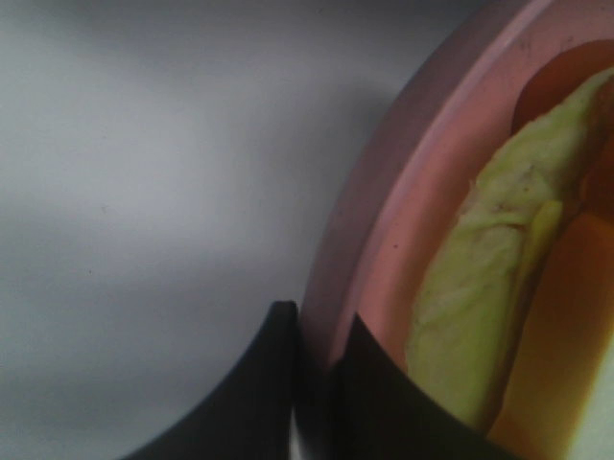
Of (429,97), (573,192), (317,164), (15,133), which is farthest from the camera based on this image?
(317,164)

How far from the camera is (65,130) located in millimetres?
196

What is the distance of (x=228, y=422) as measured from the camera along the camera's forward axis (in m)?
0.07

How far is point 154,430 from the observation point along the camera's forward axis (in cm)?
24.2

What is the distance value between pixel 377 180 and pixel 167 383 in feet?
0.65

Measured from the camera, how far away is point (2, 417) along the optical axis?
0.20 metres

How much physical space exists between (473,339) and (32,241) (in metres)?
0.17

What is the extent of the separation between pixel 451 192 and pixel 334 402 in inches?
2.27

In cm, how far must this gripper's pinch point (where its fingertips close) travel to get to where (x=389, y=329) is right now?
2.1

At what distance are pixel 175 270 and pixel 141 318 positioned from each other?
0.03 meters

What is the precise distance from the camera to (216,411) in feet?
0.23

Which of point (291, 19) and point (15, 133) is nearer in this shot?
point (15, 133)

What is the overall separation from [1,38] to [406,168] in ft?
0.57

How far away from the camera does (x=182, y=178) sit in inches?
8.82

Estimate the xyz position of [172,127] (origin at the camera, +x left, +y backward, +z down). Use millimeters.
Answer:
(61, -217, -38)

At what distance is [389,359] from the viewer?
0.09m

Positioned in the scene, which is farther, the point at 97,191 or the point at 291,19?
the point at 291,19

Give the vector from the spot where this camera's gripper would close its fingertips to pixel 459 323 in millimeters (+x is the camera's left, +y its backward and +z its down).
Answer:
(-38, -1, -3)

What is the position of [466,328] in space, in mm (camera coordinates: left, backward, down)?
(-40, -122, 29)

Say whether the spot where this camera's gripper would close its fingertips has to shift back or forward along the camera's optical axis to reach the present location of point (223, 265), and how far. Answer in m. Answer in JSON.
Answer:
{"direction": "forward", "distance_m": 0.122}

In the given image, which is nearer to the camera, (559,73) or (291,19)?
(559,73)

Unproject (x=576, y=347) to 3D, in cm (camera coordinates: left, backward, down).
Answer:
(-5.9, -10.6, 3.0)

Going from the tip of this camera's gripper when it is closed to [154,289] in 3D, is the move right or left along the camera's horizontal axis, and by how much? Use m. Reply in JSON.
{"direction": "left", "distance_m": 0.072}

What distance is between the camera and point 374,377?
8.2 centimetres

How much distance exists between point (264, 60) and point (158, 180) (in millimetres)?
77

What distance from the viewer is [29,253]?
0.648ft

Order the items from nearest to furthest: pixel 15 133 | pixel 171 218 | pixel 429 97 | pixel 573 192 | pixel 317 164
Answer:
pixel 429 97 → pixel 573 192 → pixel 15 133 → pixel 171 218 → pixel 317 164
